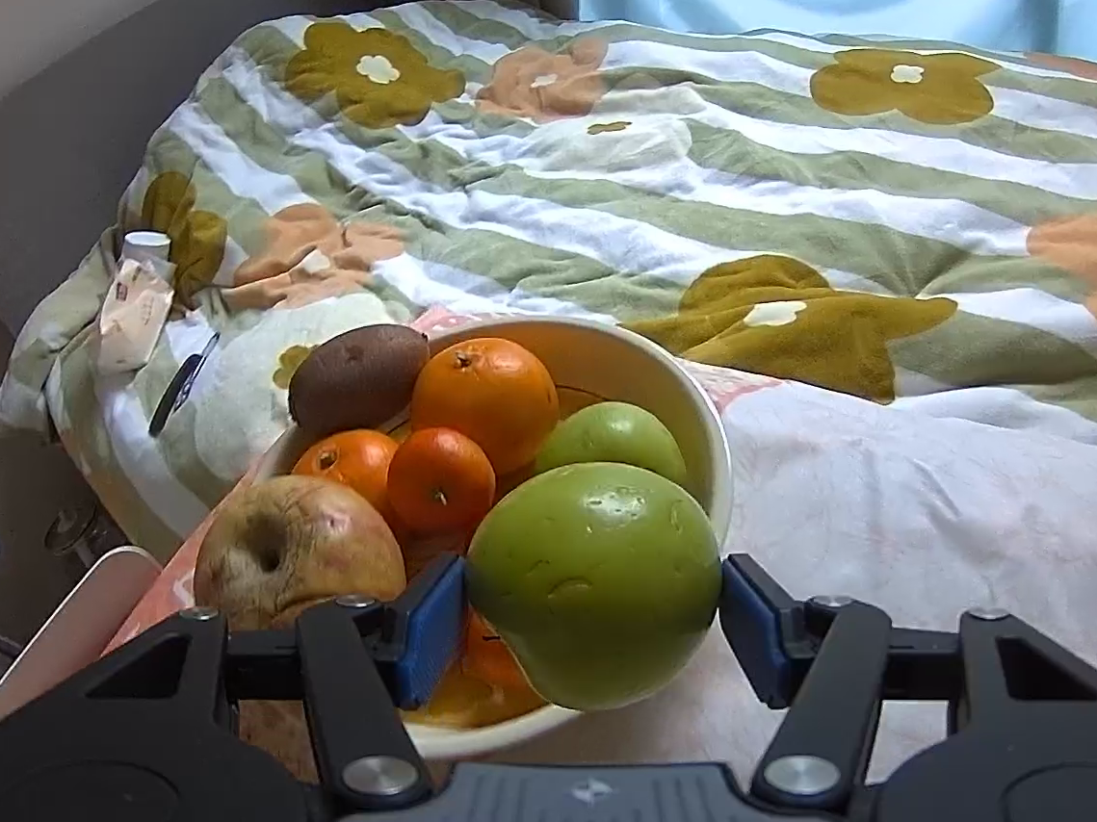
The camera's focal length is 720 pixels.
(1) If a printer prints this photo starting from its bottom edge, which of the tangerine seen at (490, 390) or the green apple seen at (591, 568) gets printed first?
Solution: The green apple
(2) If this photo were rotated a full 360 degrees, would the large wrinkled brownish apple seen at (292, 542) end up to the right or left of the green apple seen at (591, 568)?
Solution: Left
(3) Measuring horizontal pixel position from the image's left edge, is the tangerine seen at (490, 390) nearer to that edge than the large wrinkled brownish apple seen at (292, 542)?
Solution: No
